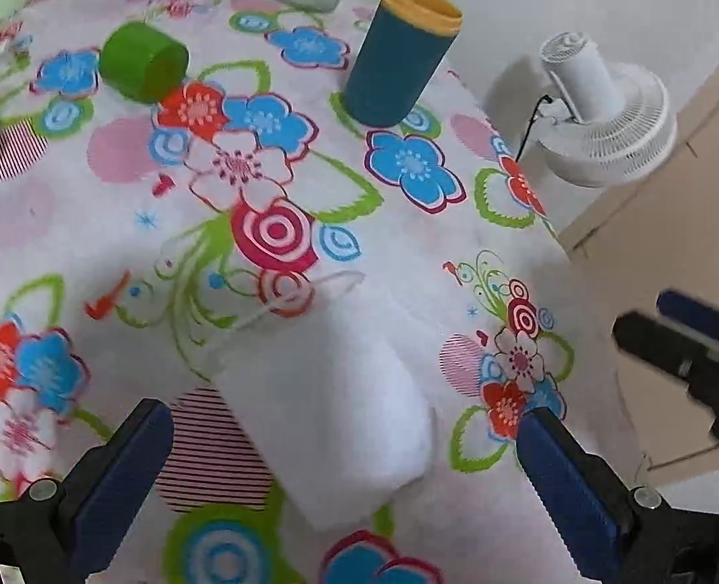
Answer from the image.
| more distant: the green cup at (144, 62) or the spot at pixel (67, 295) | green cup at (144, 62) |
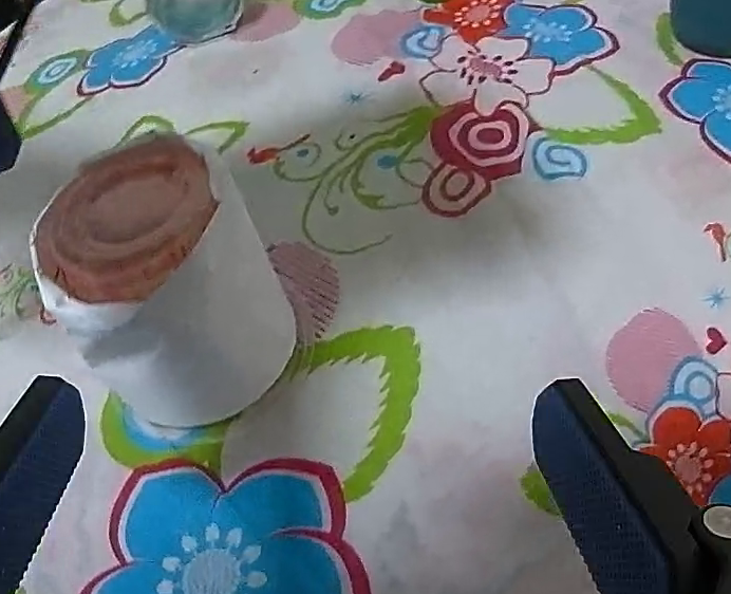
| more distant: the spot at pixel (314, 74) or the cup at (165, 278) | spot at pixel (314, 74) |
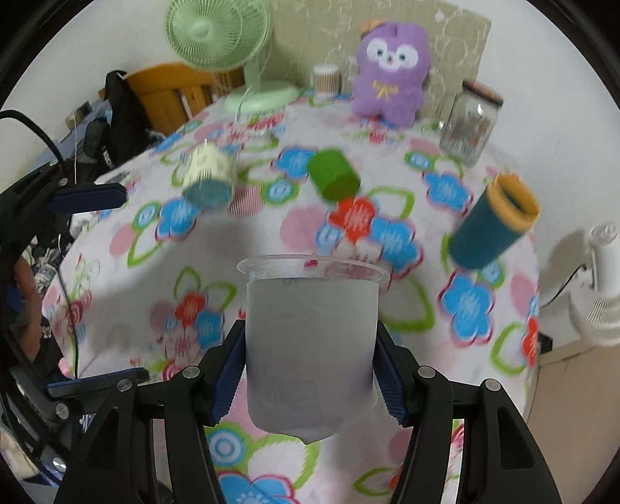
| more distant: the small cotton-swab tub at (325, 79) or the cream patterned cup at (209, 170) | small cotton-swab tub |
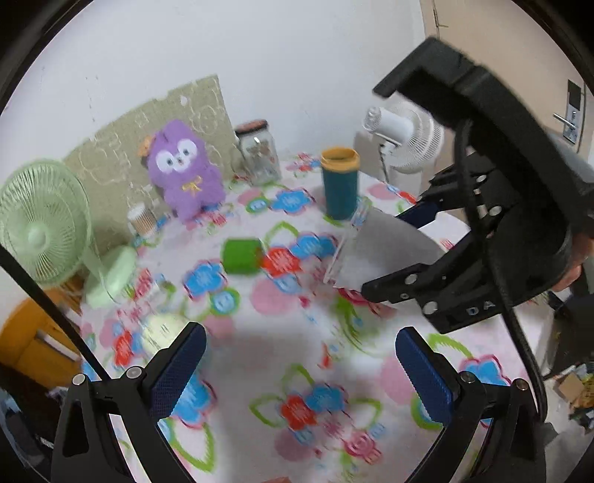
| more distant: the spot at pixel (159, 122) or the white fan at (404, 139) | white fan at (404, 139) |
